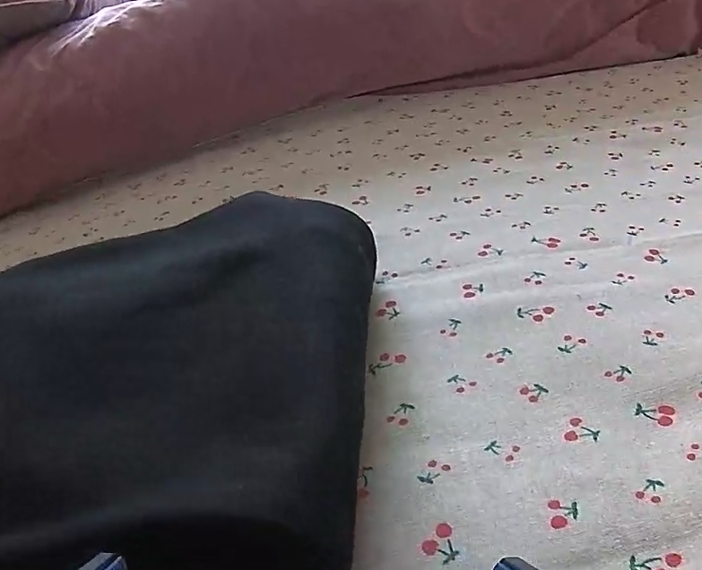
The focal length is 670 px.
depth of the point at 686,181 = 42 cm
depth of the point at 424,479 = 24 cm
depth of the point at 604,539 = 20 cm
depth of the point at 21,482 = 22 cm
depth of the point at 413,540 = 22 cm
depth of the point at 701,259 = 34 cm
